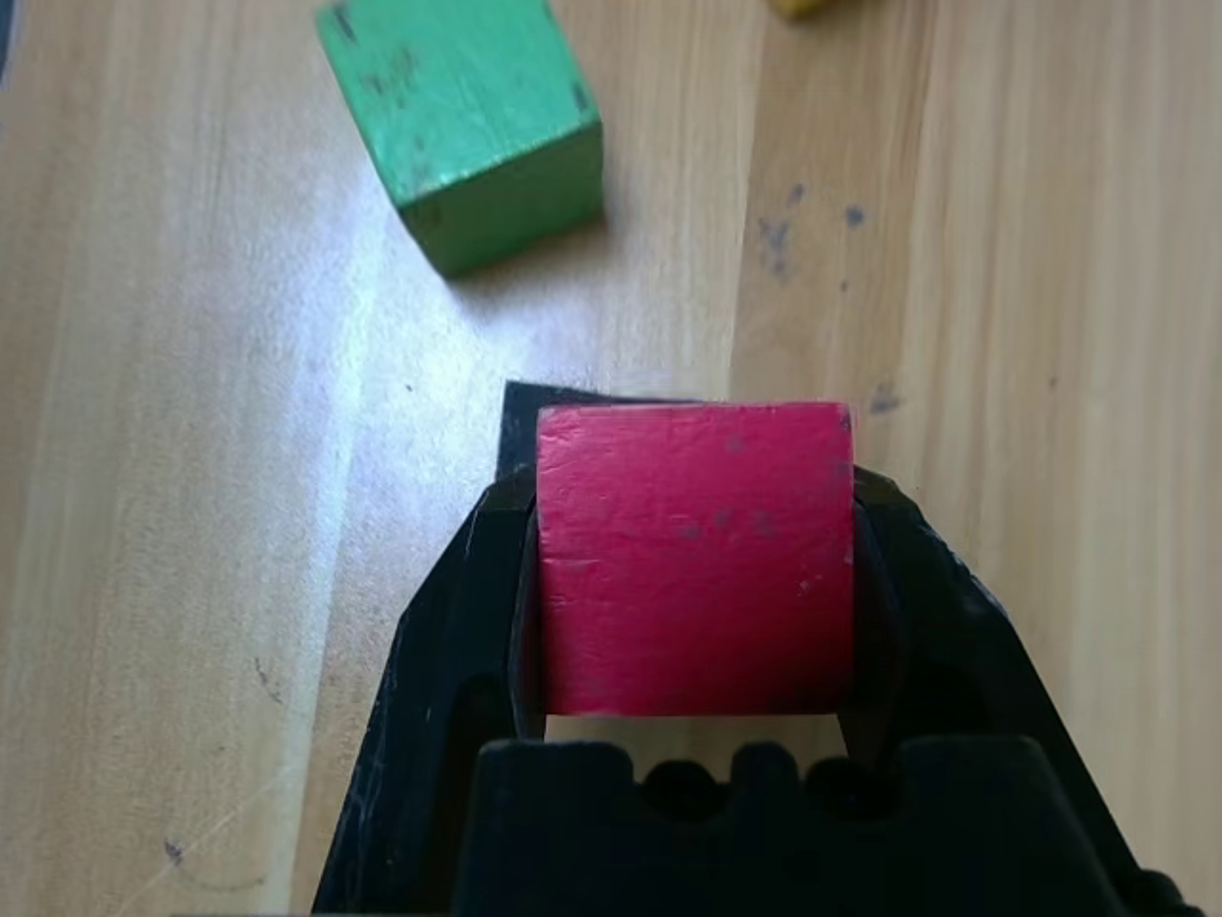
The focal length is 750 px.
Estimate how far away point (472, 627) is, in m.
0.08
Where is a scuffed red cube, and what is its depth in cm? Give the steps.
Position in the image: (695, 558)
Endpoints: (539, 559), (852, 559)
Size in pixels = 852 - 539 = 313 px
True size: about 4.0 cm
Distance from the camera = focal length * true size / size in pixels = 750 * 4.0 / 313 = 9.6 cm
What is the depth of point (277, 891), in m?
0.15
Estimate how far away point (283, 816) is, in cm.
15.1
